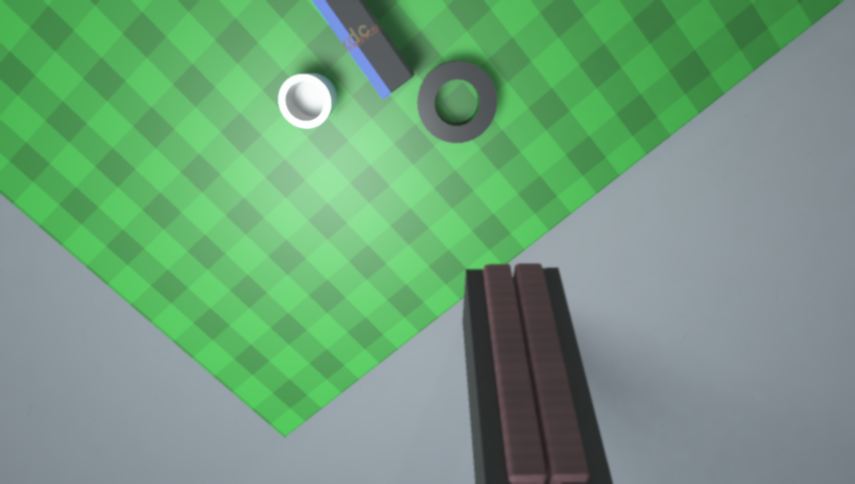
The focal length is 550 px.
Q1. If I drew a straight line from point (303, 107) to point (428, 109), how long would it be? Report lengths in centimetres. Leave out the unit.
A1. 9.2

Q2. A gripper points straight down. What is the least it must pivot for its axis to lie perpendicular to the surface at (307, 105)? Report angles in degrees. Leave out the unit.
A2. 0

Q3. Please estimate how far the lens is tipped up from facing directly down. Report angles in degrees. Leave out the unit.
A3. 19

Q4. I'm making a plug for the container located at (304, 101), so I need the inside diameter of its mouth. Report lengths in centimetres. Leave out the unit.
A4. 2.7

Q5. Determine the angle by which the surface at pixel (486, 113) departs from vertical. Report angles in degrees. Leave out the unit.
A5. 90

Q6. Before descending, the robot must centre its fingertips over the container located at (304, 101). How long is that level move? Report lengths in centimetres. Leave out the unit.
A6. 10.3

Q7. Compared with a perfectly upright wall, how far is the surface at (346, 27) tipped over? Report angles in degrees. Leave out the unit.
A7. 90

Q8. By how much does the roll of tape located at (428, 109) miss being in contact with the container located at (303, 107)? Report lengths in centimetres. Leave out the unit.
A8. 5.9

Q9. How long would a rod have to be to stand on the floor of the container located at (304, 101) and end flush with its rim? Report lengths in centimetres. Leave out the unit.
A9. 2.7

